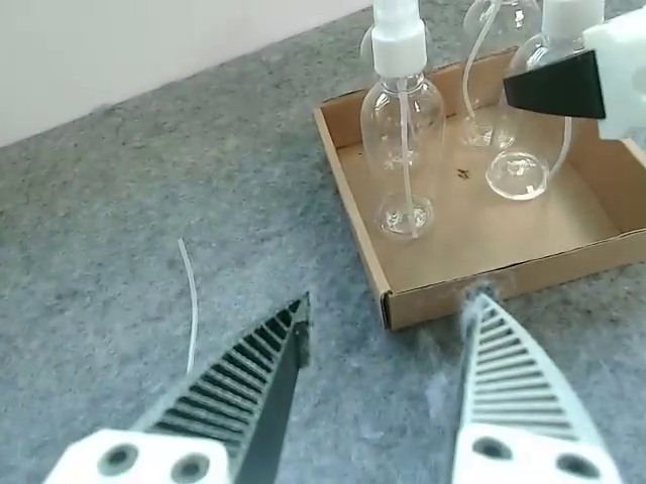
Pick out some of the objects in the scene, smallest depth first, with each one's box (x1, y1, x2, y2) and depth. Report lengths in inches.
- thin white plastic tube: [397, 79, 418, 238], 8.0 in
- clear plastic spray bottle: [360, 0, 445, 238], 8.4 in
- thin white plastic tube: [461, 0, 503, 118], 9.9 in
- clear plastic spray bottle: [457, 0, 541, 146], 10.0 in
- cardboard box tray: [315, 66, 646, 330], 10.4 in

